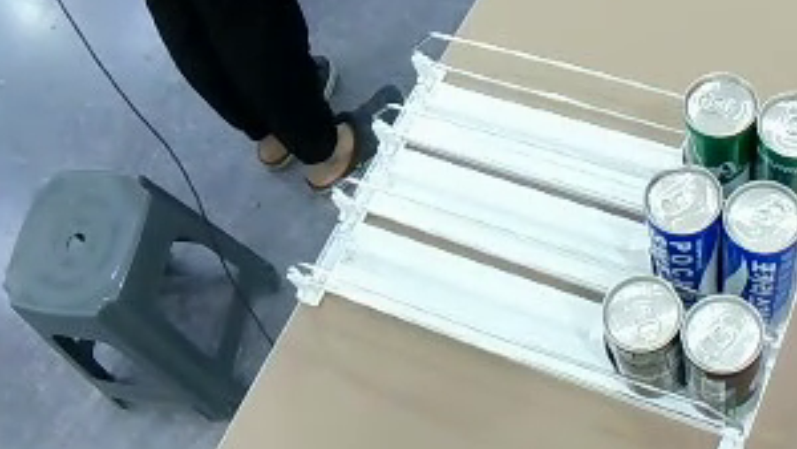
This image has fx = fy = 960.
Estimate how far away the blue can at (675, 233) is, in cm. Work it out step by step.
Physical size ≈ 4.6 cm
Edge pixels: (649, 233), (721, 233)
Size in pixels = 721 - 649 = 72 px
Distance from the camera = focal length * physical size / size in pixels = 960 * 4.6 / 72 = 61.3 cm
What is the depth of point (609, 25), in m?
0.854
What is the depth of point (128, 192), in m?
1.440
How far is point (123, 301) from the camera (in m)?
1.387
